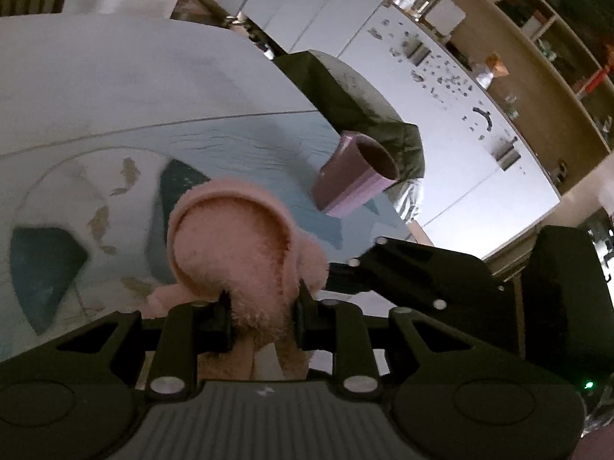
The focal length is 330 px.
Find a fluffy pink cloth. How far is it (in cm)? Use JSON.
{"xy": [234, 239], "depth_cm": 12.3}
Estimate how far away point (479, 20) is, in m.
1.534
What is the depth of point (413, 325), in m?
0.084
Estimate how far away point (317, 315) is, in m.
0.103
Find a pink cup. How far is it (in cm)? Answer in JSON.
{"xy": [361, 168], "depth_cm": 36.6}
